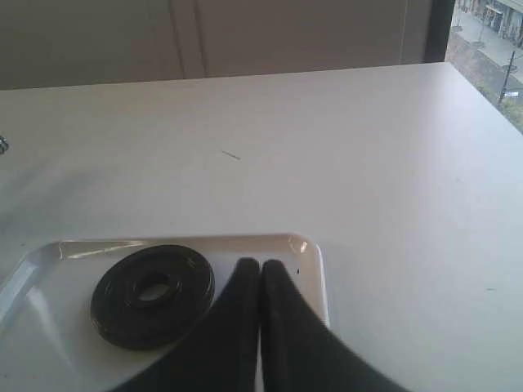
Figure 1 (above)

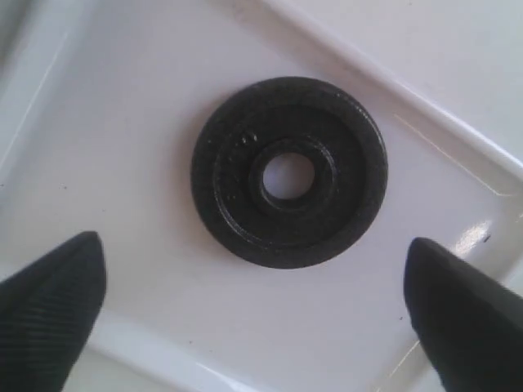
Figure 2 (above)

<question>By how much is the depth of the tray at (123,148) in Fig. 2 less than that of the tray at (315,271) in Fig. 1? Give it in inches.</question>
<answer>5.4</answer>
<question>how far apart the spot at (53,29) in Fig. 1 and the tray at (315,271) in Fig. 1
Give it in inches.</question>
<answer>29.2</answer>
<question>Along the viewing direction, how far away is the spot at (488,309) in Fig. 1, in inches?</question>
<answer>11.3</answer>
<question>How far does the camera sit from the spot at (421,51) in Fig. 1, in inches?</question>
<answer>32.4</answer>
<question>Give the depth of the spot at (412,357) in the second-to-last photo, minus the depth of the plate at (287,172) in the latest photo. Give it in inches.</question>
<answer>2.4</answer>
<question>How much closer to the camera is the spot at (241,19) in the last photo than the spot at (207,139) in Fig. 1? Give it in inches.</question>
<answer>14.1</answer>
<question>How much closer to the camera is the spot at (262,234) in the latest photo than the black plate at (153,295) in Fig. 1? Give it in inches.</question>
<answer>5.1</answer>
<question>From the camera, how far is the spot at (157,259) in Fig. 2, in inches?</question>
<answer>8.1</answer>
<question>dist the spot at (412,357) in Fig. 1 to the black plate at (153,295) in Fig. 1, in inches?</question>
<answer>7.8</answer>
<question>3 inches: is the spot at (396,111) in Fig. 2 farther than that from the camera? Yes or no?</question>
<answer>Yes</answer>
